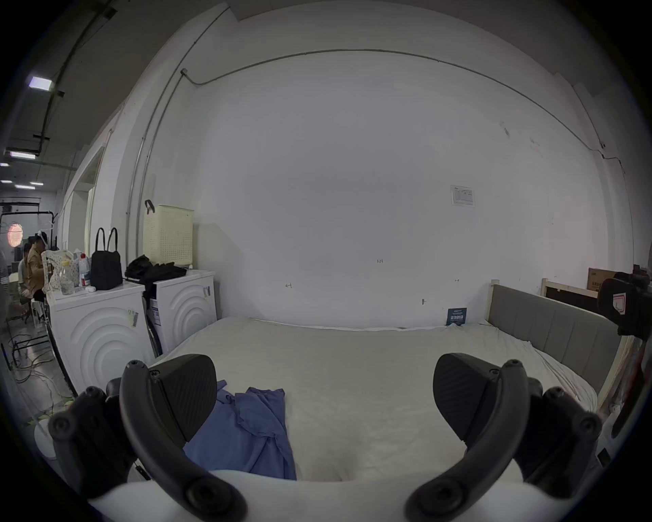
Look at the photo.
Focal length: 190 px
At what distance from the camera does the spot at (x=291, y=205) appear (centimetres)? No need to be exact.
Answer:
That's 136cm.
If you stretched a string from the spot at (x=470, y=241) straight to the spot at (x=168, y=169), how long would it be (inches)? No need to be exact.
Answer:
I'd say 119in.
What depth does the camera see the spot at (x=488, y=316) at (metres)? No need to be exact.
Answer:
About 1.12m from the camera.
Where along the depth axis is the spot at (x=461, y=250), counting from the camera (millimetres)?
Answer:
About 1218mm from the camera.
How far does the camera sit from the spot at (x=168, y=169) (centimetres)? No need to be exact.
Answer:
About 153cm from the camera.
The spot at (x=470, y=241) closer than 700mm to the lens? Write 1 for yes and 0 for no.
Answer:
0
